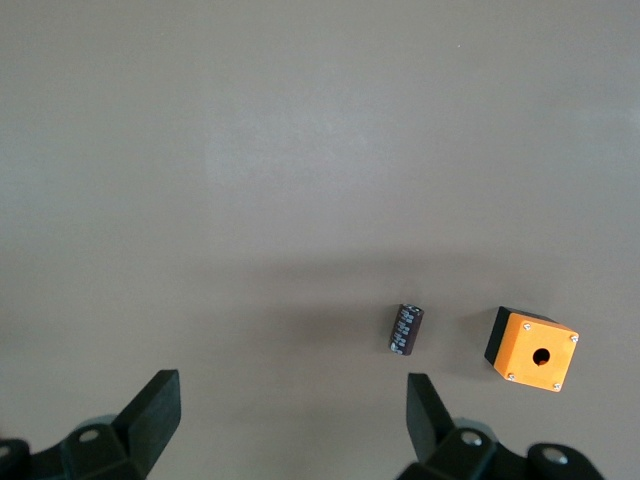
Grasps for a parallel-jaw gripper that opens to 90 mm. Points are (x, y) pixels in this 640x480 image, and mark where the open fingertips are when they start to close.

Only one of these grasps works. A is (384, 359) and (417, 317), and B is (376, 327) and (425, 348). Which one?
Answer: B

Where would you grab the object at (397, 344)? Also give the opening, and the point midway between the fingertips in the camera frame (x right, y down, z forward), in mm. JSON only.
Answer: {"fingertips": [[387, 322], [421, 332]], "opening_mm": 48, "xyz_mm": [110, 114, 516]}

